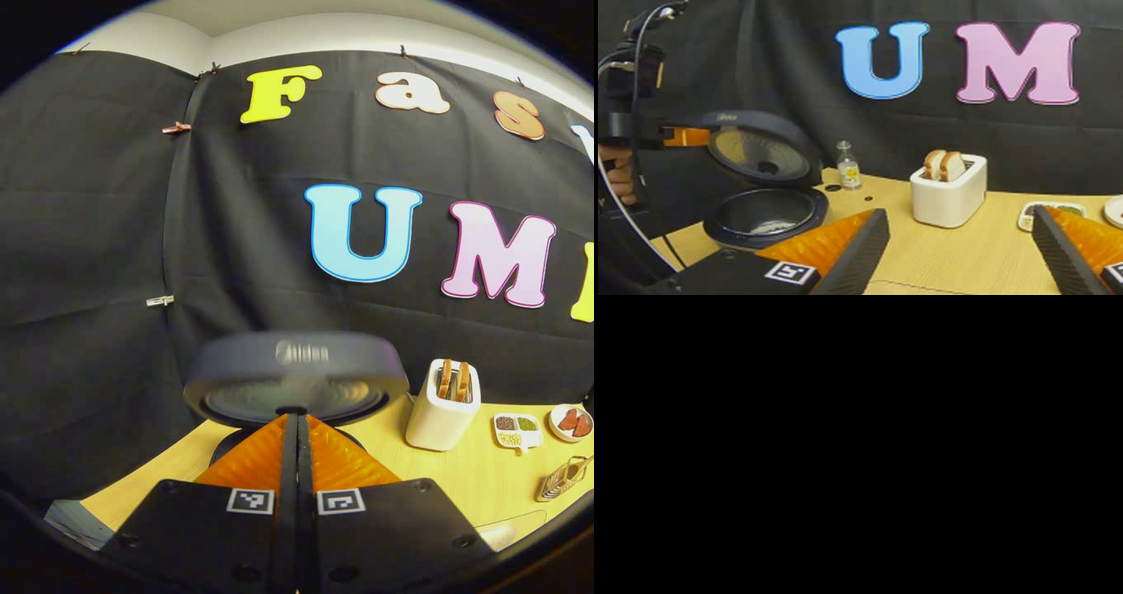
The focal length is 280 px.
Estimate the extra distance from the camera to the spot at (x=841, y=110) compared with the spot at (x=1094, y=76).
46.4 cm.
For the spot at (x=910, y=80) and the tabletop @ (x=958, y=251), which is farther from the camera?
The spot at (x=910, y=80).
Tell me whether the spot at (x=935, y=197) is closer to the camera than the spot at (x=831, y=65). Reply YES or NO.
YES.
